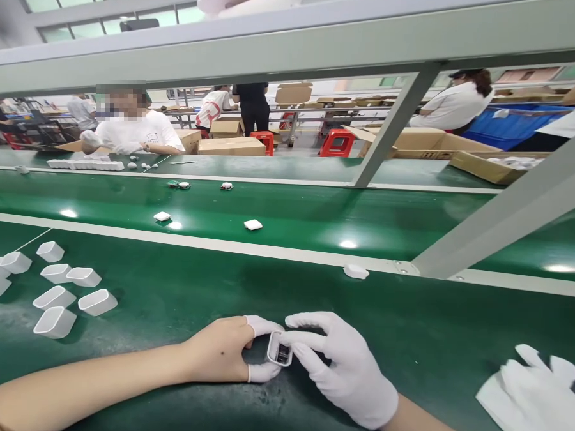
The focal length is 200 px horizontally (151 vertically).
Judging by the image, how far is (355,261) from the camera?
497 mm

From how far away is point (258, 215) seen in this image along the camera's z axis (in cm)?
59.2

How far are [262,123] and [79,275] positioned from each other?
3223 mm

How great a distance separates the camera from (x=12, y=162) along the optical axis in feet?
3.124

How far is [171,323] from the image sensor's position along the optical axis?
281 mm

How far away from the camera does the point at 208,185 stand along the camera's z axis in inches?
28.61

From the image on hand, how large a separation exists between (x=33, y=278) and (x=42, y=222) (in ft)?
0.863

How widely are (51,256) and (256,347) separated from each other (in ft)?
1.523

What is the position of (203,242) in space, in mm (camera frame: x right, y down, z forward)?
(-191, 86, 446)

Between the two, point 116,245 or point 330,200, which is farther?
point 330,200

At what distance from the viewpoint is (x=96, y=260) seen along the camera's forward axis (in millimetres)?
340

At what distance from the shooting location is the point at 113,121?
84.4cm

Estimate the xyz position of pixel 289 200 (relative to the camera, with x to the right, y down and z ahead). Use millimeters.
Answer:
(1, -65, 693)

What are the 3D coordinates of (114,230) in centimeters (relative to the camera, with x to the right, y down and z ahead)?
(-44.6, 5.5, 42.4)

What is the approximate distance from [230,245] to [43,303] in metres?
0.356

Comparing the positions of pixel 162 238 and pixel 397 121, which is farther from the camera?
pixel 397 121

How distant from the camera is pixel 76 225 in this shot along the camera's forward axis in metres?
0.408

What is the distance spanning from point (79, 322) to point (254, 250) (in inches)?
14.04

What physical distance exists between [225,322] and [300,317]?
9.7 cm

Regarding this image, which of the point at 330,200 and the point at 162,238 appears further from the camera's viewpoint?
the point at 330,200

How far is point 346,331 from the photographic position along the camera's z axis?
28.5 cm
